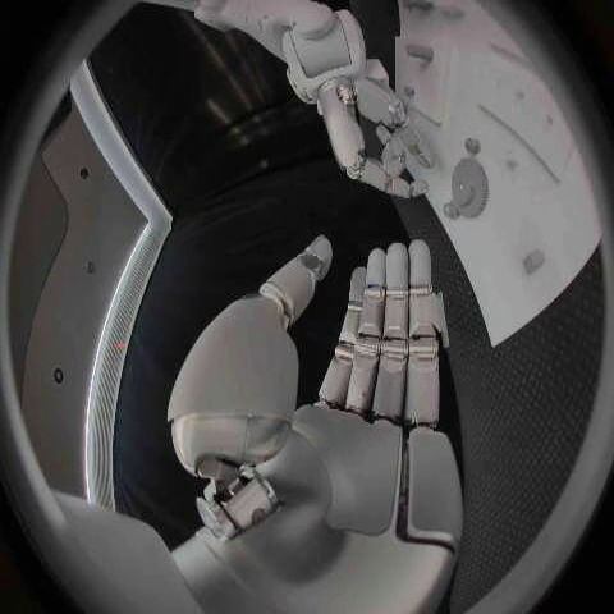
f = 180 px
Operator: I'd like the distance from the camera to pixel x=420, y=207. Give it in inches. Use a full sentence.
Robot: The camera is separated from pixel x=420, y=207 by 12.4 inches.
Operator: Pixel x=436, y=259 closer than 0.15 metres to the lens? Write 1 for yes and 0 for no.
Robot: 0
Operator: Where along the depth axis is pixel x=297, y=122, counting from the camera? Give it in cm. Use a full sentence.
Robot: Looking through the camera, pixel x=297, y=122 is about 93.1 centimetres away.
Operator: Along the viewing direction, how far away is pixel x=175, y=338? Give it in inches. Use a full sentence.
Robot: The distance between the lens and pixel x=175, y=338 is 32.3 inches.
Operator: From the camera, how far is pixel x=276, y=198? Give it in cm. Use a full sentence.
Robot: The depth of pixel x=276, y=198 is 110.4 centimetres.
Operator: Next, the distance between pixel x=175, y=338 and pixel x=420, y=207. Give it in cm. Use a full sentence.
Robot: Measured in 3D, the distance from pixel x=175, y=338 to pixel x=420, y=207 is 116.6 centimetres.
